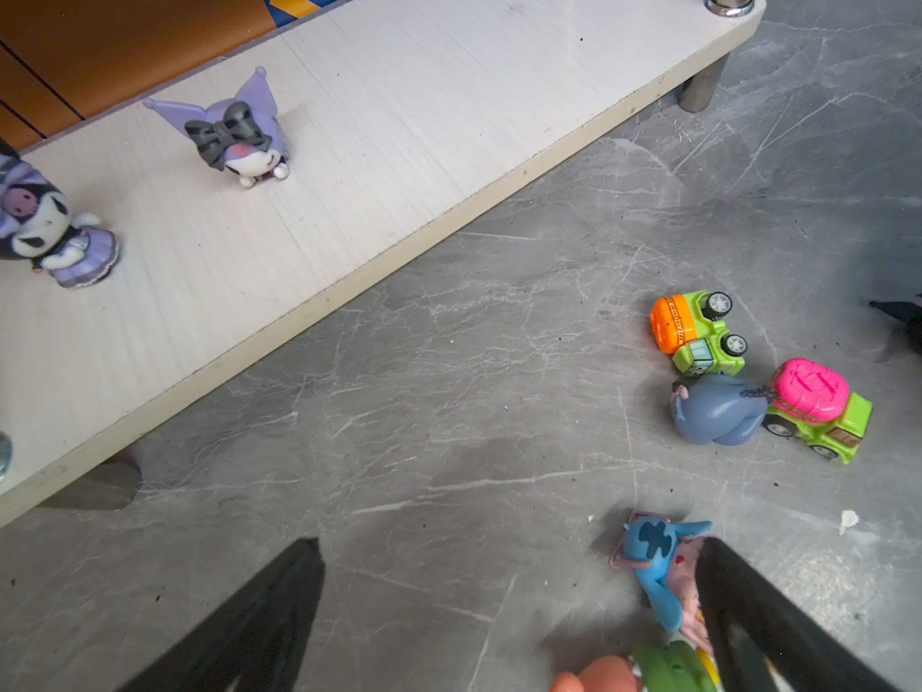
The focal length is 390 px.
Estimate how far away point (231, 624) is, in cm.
6.7
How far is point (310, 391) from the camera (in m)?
0.234
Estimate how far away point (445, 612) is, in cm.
18.7
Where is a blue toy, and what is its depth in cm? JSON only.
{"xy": [720, 409], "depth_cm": 18.4}
